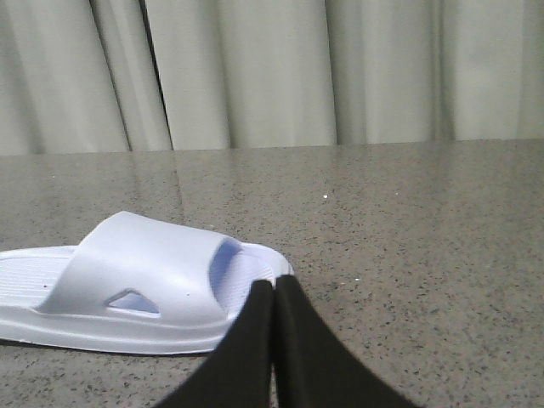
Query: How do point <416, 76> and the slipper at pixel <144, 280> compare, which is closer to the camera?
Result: Closer: the slipper at pixel <144, 280>
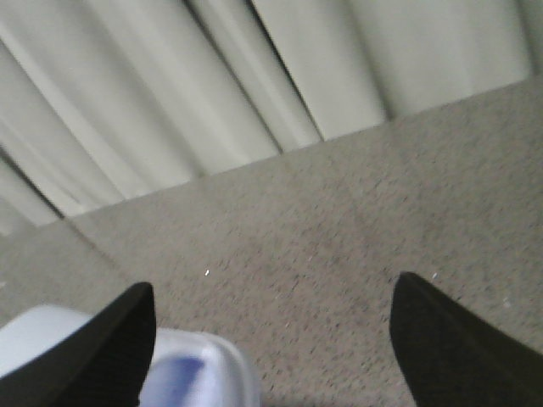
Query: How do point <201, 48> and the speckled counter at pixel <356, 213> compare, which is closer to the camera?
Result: Closer: the speckled counter at pixel <356, 213>
